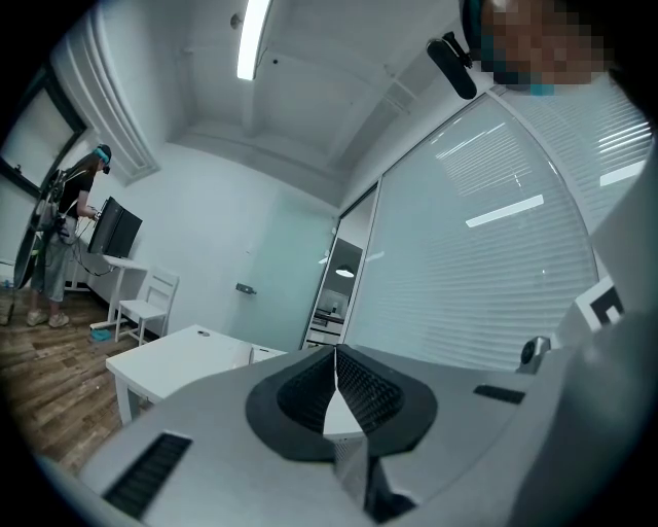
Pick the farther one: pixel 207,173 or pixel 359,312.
pixel 207,173
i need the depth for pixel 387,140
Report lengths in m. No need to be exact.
about 1.5 meters
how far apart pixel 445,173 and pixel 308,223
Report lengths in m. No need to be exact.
about 1.6 meters
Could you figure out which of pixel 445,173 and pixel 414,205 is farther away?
pixel 414,205
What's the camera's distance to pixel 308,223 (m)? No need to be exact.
about 2.0 meters
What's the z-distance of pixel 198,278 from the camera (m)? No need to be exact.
about 1.4 meters
